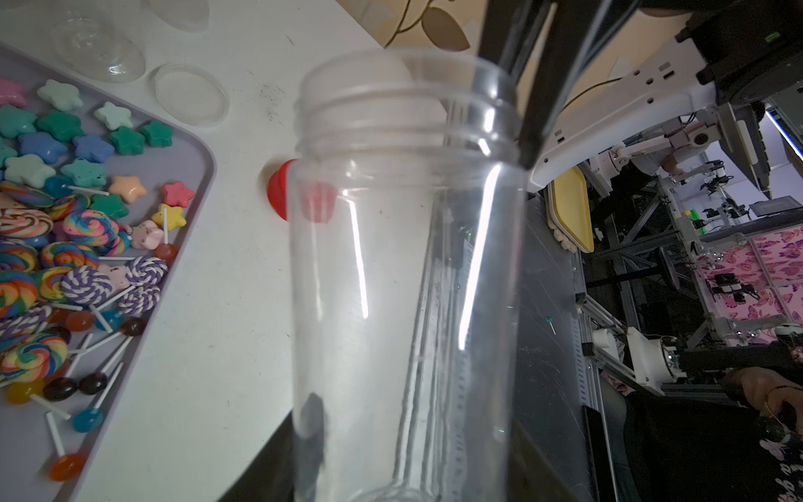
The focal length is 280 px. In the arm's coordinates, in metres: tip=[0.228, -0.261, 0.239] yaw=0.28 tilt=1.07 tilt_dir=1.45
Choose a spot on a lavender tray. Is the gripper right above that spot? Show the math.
Lavender tray: pixel (193, 165)
Spot straight below the gripper: (258, 405)
Error right in the image ~ -0.109 m
Error up in the image ~ 0.201 m
Image right, in the arm's axes = (cos(yaw), sin(yaw)) = (cos(0.28), sin(0.28)) = (0.961, 0.276)
Image up, in the arm's axes = (-sin(yaw), cos(yaw)) = (-0.276, 0.961)
Move = error right * image right + error up * image up = -0.109 * (0.961, 0.276) + 0.201 * (-0.276, 0.961) = (-0.160, 0.163) m
Goal = tip + move = (0.228, -0.261) + (-0.160, 0.163) = (0.068, -0.098) m
Length of the move = sqrt((-0.160)**2 + 0.163**2) = 0.228 m
Lined up (within 0.02 m)? 0.228 >= 0.02, so no
